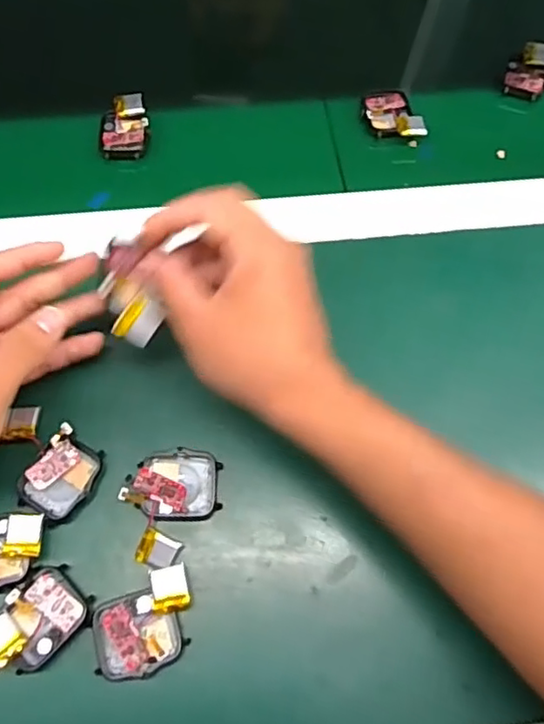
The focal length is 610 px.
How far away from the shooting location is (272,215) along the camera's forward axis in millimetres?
431

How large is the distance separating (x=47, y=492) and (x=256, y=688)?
155 millimetres

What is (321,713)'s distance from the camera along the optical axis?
12.84 inches

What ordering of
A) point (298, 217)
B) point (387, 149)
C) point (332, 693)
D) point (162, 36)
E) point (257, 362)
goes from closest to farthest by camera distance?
point (257, 362), point (332, 693), point (298, 217), point (387, 149), point (162, 36)

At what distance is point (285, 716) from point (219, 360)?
0.184 metres

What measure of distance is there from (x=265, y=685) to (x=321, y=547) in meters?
0.074

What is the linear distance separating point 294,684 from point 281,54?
3.484ft

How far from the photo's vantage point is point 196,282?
0.312m

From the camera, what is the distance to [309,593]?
347 mm

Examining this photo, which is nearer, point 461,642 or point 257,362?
point 257,362

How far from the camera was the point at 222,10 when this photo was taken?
102.1cm

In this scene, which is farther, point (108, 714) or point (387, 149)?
point (387, 149)

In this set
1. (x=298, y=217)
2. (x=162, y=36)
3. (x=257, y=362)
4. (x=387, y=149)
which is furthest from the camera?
(x=162, y=36)

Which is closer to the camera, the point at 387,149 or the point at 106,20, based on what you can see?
the point at 387,149

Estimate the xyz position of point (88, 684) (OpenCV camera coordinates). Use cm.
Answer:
(-9.8, 17.0, 33.3)

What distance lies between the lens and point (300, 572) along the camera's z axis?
350 mm

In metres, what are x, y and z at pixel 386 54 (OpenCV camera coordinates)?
(0.209, -0.563, 1.075)

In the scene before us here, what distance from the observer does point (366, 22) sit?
3.429 ft

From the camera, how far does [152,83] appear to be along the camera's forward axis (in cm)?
113.1

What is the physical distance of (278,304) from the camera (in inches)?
11.68

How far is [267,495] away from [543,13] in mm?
653

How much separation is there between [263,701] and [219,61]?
1060mm

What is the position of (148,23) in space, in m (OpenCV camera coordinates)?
(-0.225, -0.618, 1.046)
